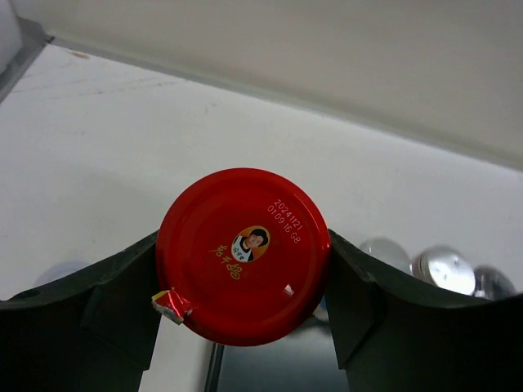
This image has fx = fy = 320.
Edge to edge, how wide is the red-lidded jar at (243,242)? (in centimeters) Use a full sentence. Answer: The breadth of the red-lidded jar at (243,242) is about 6 cm.
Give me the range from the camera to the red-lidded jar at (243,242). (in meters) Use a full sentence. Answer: From the viewpoint of this photo, the red-lidded jar at (243,242) is 0.12 m away.
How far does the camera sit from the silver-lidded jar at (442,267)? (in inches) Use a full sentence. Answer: In this image, the depth of the silver-lidded jar at (442,267) is roughly 13 in.
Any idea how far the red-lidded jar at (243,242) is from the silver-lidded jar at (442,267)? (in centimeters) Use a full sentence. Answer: The segment joining the red-lidded jar at (243,242) and the silver-lidded jar at (442,267) has a length of 29 cm.
